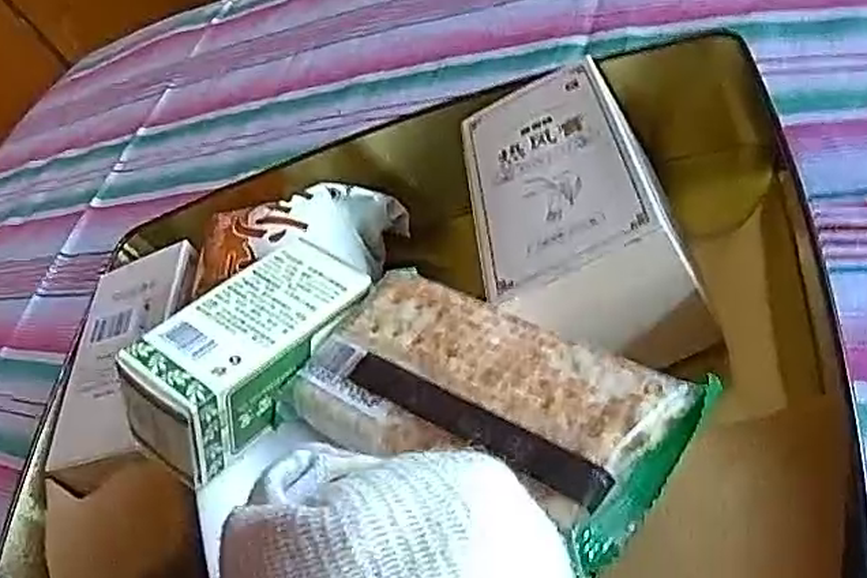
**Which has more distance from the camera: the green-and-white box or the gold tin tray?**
the gold tin tray

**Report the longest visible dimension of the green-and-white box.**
roughly 7.4 centimeters

